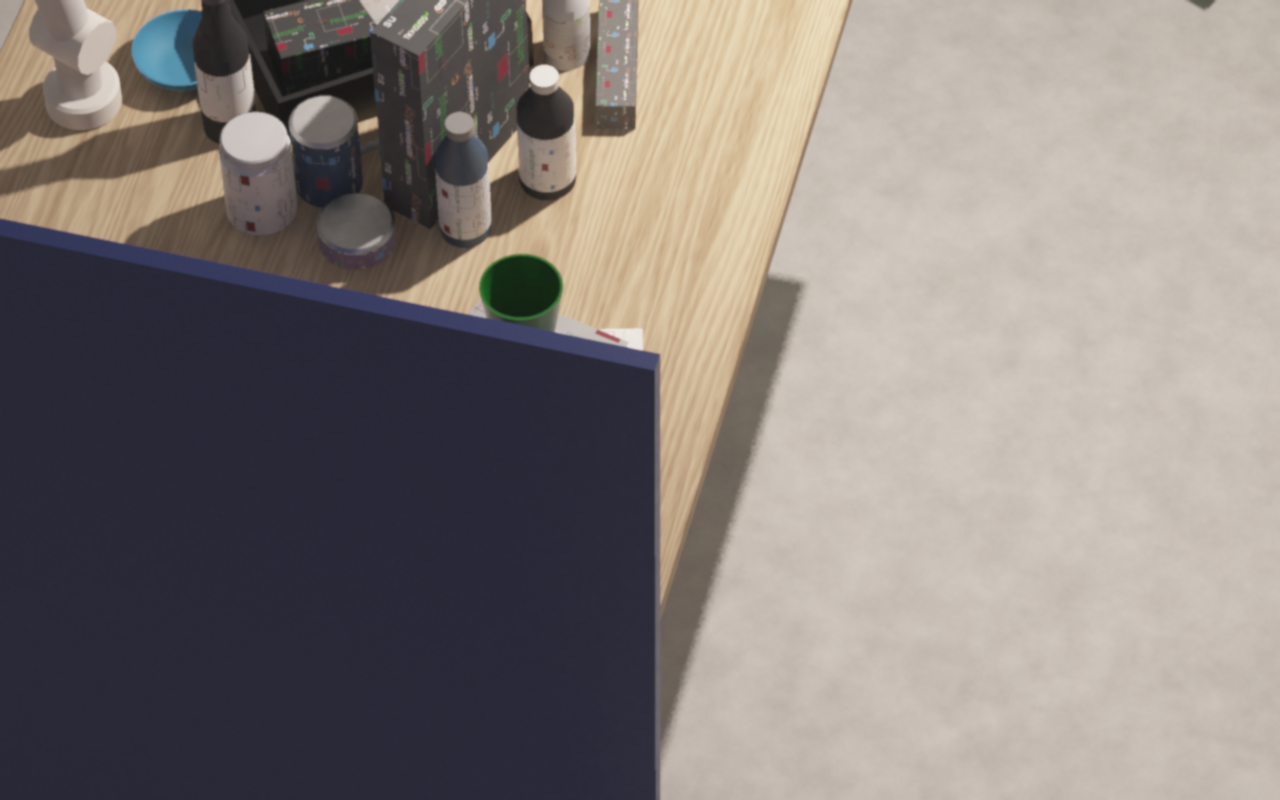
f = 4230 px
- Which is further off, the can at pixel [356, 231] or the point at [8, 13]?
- The point at [8, 13] lies farther out.
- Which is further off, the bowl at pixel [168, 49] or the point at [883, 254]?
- The point at [883, 254] lies farther out.
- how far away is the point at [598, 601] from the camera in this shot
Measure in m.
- The point at [598, 601] sits about 4.23 m away.
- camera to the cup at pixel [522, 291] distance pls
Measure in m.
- The cup at pixel [522, 291] sits about 4.37 m away.
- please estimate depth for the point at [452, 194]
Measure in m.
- Around 4.52 m.
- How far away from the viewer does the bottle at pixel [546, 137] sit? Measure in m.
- 4.55 m from the camera.
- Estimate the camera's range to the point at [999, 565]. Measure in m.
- 5.23 m, roughly.
